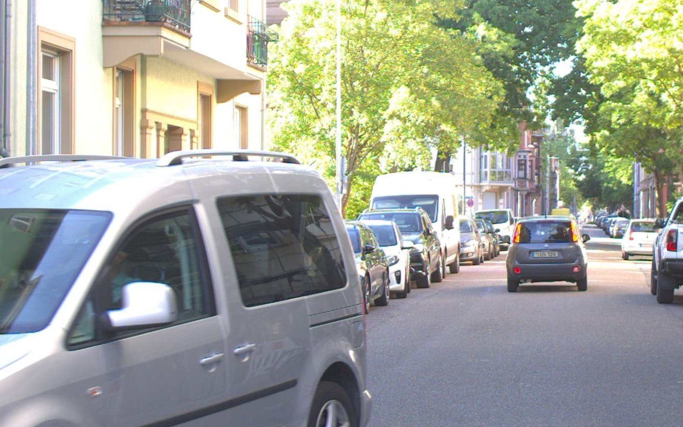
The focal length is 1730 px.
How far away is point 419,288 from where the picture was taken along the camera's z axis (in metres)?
32.4

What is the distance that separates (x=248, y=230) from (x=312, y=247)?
1.88 ft

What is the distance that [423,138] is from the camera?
64.8 meters

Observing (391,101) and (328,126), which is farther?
(328,126)

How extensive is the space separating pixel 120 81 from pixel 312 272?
65.8ft

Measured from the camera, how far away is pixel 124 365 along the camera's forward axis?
281 inches

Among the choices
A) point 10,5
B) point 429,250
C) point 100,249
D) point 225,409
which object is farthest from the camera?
point 429,250

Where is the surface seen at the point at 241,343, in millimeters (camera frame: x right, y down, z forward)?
(-464, 602, 8047)

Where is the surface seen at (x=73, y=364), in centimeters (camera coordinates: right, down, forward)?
(-107, 60, 690)

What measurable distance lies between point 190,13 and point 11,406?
933 inches

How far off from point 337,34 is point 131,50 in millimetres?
31348

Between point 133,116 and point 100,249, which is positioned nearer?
point 100,249

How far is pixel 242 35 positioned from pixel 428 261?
6.74 meters

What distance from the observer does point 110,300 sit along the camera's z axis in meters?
8.11

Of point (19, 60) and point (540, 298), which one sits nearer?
point (19, 60)

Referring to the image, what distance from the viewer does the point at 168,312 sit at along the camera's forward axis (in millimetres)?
7999

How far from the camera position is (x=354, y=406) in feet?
30.6

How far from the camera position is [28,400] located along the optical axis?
6533 mm

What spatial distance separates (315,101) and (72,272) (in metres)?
52.4

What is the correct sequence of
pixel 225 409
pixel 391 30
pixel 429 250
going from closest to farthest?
pixel 225 409 → pixel 429 250 → pixel 391 30

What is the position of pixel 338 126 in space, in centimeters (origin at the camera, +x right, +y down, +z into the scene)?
(-10, -309, 6195)

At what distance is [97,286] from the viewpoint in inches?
296

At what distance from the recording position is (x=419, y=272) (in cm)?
3251
